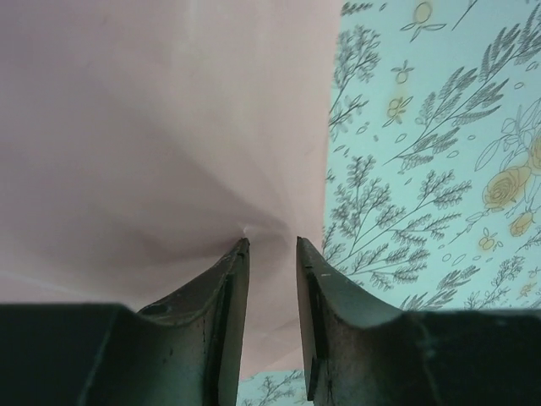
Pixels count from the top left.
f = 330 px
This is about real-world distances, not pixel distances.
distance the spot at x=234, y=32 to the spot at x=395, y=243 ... 15 cm
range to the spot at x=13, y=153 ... 13 cm
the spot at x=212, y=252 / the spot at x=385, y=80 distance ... 12 cm
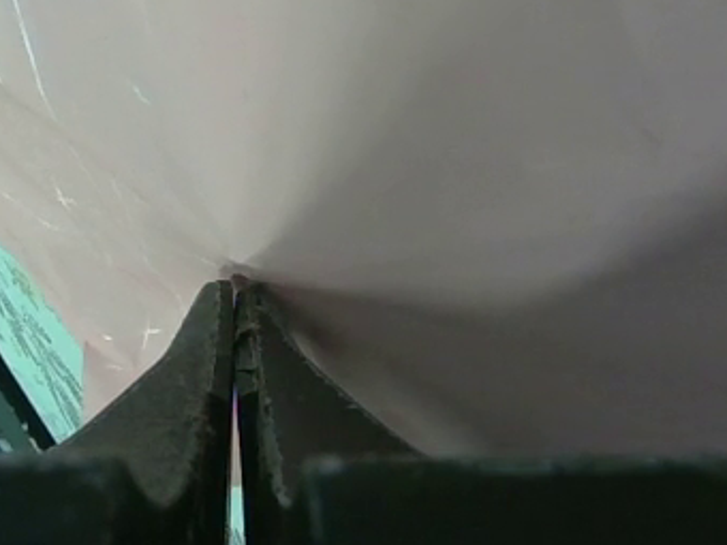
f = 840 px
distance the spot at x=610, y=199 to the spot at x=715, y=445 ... 3 cm
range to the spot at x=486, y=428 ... 13 cm
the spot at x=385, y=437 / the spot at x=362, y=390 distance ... 6 cm
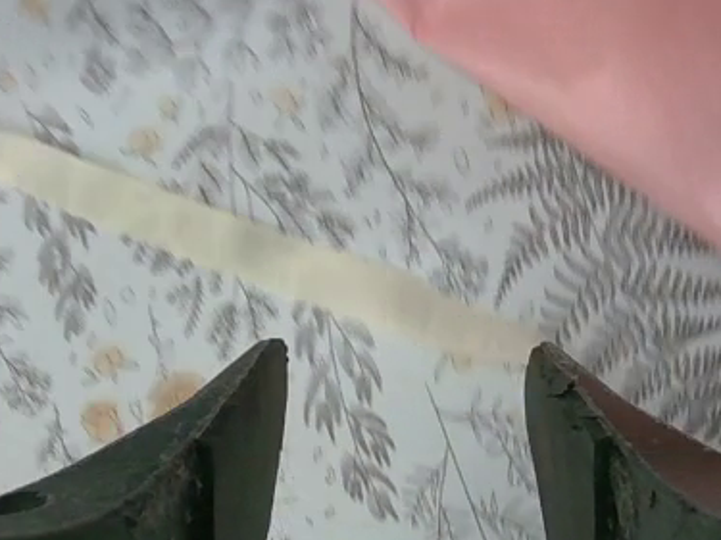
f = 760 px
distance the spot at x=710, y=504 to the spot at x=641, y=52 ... 25 cm
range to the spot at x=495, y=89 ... 32 cm
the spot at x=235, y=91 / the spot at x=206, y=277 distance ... 8 cm
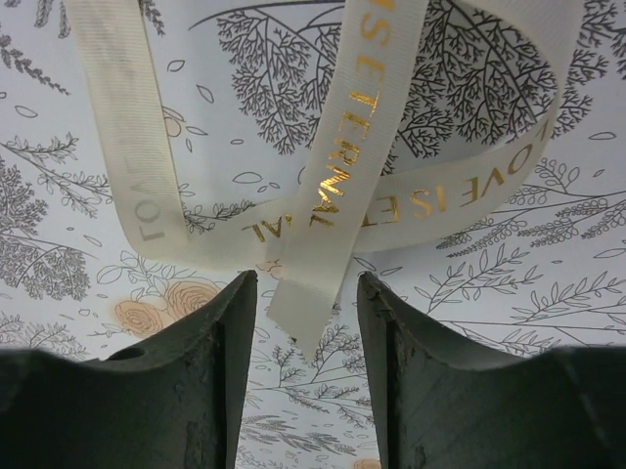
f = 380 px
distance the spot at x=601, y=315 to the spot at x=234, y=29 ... 17 cm
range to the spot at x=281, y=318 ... 18 cm
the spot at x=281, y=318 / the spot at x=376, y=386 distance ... 7 cm
